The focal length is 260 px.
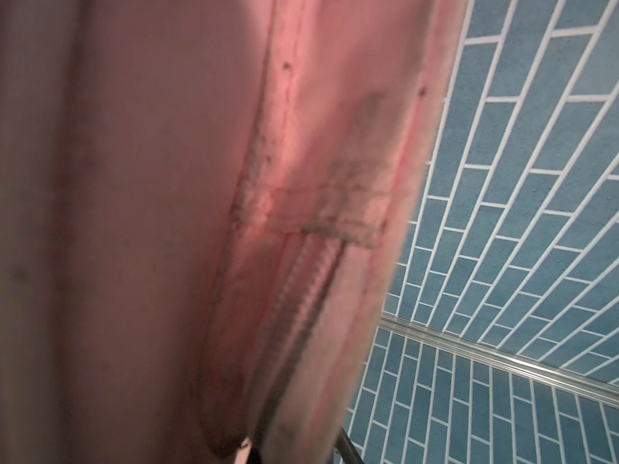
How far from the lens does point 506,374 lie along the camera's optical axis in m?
0.69

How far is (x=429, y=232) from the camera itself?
0.56 metres

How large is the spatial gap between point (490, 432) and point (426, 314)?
26.9cm

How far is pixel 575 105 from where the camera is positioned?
36.6cm

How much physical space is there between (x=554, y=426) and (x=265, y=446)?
34.17 inches

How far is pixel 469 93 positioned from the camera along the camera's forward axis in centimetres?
39.5

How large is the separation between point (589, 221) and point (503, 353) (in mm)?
418

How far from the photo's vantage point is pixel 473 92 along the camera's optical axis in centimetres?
39.2

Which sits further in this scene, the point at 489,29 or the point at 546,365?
the point at 546,365

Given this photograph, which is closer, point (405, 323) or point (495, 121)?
point (495, 121)

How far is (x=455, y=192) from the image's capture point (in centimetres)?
48.8

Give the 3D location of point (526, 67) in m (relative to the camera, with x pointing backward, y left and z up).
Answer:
(-0.360, -0.259, 0.183)

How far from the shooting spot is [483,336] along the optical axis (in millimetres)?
703

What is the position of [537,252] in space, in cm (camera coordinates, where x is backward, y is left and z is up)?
(-50.0, -39.8, -3.7)

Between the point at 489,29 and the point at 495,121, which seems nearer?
the point at 489,29

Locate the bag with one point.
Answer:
(124, 201)

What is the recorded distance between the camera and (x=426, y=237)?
0.57 metres

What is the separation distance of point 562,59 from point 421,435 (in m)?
0.69
